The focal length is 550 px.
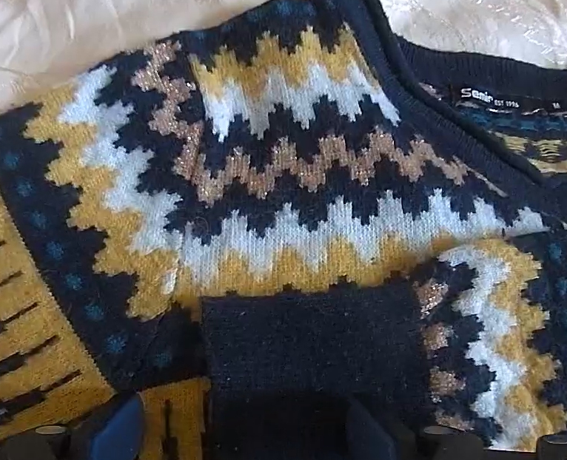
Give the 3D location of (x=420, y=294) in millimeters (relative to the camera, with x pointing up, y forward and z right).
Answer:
(-19, 167, 43)

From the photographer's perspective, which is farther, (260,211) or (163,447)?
(260,211)

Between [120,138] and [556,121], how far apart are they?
0.176m

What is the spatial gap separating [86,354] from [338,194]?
0.303ft

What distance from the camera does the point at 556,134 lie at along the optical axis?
0.696 feet

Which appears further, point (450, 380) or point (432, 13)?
point (432, 13)

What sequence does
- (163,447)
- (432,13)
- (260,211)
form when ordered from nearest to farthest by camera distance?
(163,447) < (260,211) < (432,13)

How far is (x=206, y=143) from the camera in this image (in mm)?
180

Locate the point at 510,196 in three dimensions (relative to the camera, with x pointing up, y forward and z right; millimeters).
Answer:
(13, 189, 82)

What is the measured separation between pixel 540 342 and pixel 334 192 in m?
0.083

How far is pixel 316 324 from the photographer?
0.159 metres

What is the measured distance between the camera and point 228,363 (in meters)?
0.151

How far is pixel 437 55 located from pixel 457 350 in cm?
12.5

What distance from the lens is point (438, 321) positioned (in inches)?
6.42

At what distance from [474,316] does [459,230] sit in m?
0.030

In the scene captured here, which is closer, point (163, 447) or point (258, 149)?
point (163, 447)

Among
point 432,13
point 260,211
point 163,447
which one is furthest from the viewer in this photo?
point 432,13

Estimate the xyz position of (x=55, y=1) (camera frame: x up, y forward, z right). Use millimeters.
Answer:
(103, 215, -98)

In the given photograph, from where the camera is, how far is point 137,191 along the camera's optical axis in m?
0.174

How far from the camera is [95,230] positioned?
167 millimetres

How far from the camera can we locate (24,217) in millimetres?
163

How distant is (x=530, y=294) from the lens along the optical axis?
6.60 inches

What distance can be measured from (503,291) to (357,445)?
79mm
